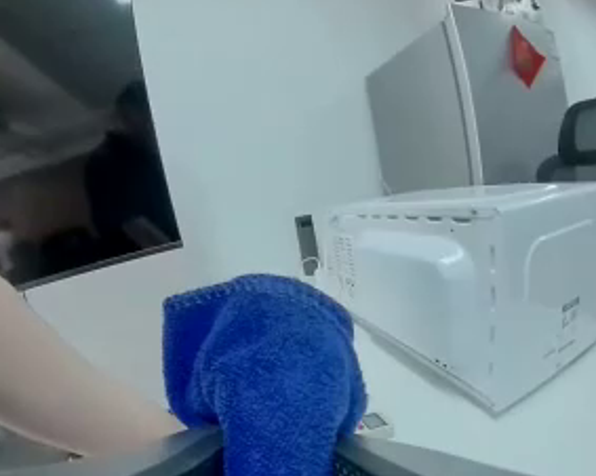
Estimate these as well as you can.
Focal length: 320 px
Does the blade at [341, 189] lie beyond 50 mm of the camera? I can't tell, because I don't see any blade.
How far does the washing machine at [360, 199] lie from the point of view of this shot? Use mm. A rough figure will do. I can't find the washing machine in this picture.
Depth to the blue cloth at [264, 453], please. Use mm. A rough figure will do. Somewhere near 82 mm.
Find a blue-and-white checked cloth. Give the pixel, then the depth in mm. I don't see a blue-and-white checked cloth.
